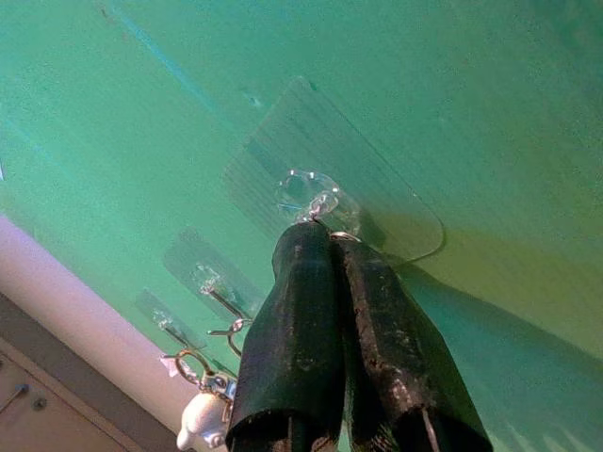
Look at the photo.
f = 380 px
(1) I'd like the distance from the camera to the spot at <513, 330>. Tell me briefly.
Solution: Maybe 9.6 cm.
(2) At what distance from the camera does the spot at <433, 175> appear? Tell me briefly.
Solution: 8.2 cm from the camera.
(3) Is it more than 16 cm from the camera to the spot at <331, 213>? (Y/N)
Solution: N
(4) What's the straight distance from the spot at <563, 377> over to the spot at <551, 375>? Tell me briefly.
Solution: Around 0.3 cm, point to point.
